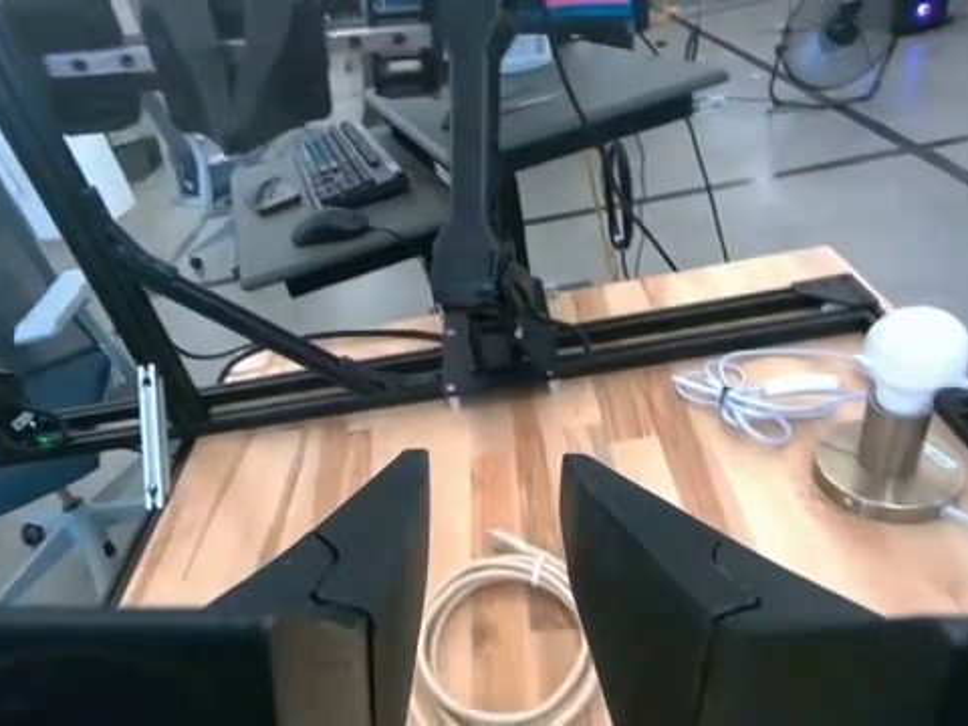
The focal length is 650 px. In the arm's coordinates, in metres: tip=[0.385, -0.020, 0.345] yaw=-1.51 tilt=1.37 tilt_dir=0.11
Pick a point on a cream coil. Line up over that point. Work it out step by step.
Cream coil: pixel (493, 601)
Spot straight below the gripper: below the image
Gap right in the image ~ -0.040 m
Gap up in the image ~ 0.234 m
Image right, in the arm's axes = (cos(yaw), sin(yaw)) = (cos(-1.51), sin(-1.51)) = (0.061, -0.998)
Image up, in the arm's axes = (-sin(yaw), cos(yaw)) = (0.998, 0.061)
Move = gap right * image right + gap up * image up = -0.040 * (0.061, -0.998) + 0.234 * (0.998, 0.061) = (0.231, 0.054) m
Target = tip + move = (0.385, -0.020) + (0.231, 0.054) = (0.616, 0.034) m
Length of the move = sqrt(0.231**2 + 0.054**2) = 0.237 m
Lined up before the move (within 0.02 m)? 0.237 >= 0.02, so no
